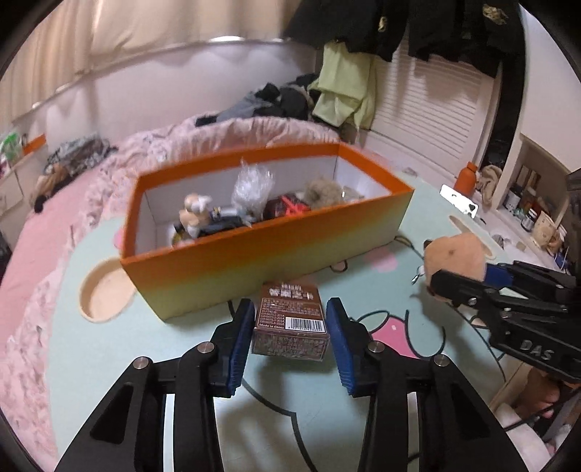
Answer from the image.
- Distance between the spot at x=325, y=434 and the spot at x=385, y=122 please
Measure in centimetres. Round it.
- 115 centimetres
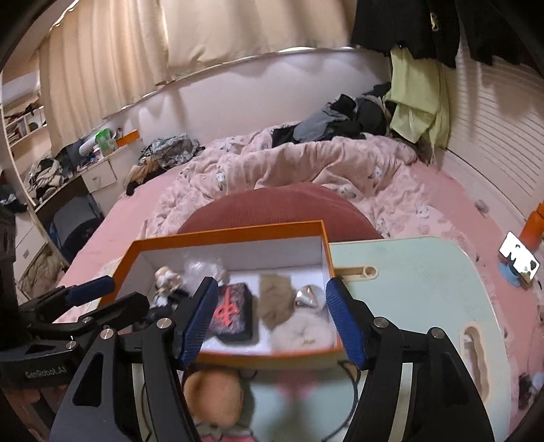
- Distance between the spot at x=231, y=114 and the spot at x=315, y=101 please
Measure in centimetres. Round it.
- 54 centimetres
